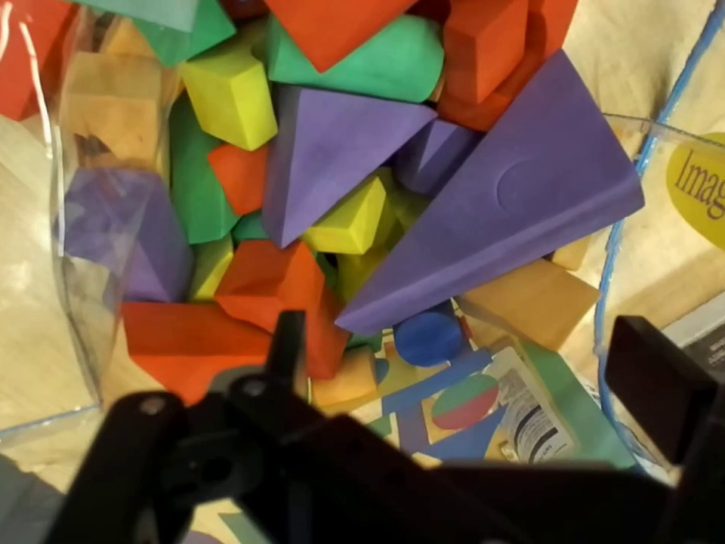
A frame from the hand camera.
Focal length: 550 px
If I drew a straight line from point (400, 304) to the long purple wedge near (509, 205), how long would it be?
7.1 centimetres.
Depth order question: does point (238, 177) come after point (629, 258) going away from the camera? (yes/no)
No.
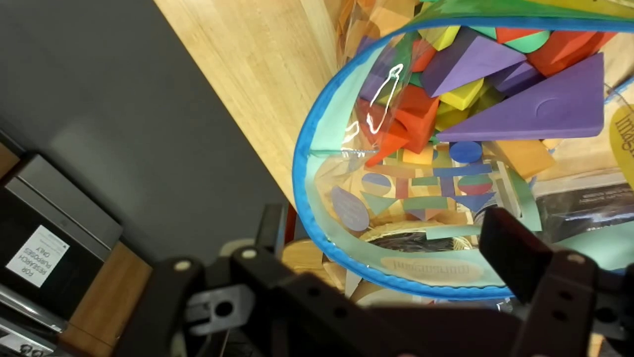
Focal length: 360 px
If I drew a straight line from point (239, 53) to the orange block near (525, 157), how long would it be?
37.6 centimetres.
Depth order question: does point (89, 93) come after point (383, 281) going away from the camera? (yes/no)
Yes.
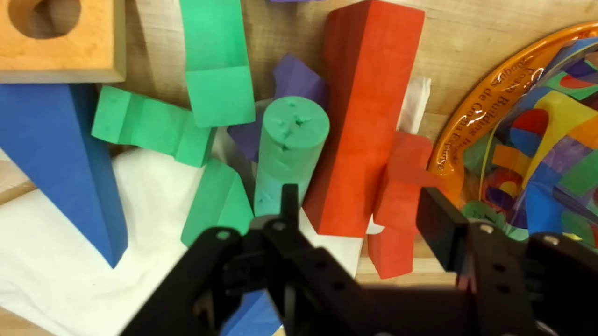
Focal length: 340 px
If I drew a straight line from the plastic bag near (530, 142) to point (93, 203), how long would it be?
31.4 centimetres.
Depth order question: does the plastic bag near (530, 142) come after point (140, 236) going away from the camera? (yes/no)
No.
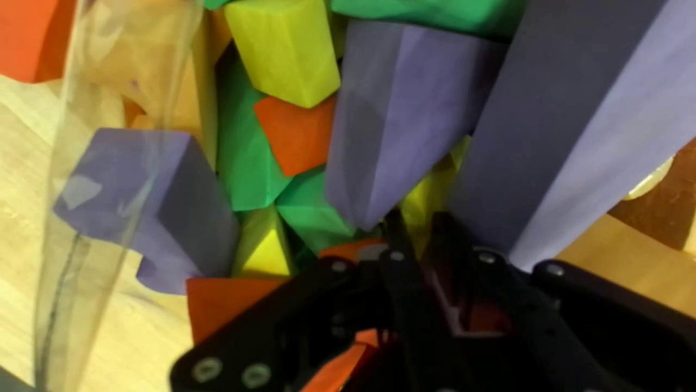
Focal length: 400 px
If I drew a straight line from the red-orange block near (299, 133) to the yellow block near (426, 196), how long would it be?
5.6 centimetres.
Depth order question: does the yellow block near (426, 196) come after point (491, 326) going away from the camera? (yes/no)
Yes.
